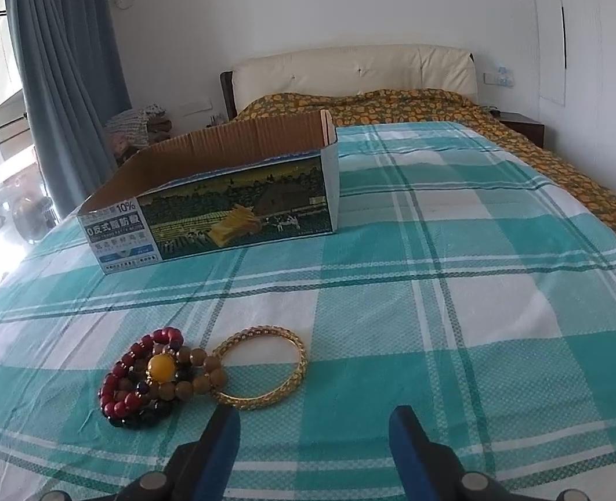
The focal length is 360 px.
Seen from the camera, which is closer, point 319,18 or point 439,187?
point 439,187

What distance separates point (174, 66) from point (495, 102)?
2378mm

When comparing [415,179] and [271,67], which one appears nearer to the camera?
[415,179]

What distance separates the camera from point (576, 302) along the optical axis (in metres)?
0.215

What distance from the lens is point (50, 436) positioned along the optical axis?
0.180 metres

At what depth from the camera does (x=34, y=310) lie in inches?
13.30

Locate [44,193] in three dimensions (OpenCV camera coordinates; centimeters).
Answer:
(-174.8, -47.8, 190.7)

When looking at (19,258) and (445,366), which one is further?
(19,258)

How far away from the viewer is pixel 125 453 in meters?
0.168

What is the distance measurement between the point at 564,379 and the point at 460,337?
75mm

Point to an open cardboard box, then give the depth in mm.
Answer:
[215,206], 332 mm

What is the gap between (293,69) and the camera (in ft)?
7.102

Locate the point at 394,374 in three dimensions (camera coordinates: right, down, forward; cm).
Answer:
(5.1, 7.1, 19.4)

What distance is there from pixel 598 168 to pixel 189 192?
2.440 m

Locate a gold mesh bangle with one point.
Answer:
(264, 374)

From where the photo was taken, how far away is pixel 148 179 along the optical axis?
50.9 cm

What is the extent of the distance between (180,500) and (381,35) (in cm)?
266.9

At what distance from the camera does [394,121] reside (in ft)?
6.441

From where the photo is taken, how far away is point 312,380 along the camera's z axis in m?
0.200

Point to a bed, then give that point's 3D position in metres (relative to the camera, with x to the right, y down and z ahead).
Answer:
[522,148], at (1.002, -0.533, 1.432)
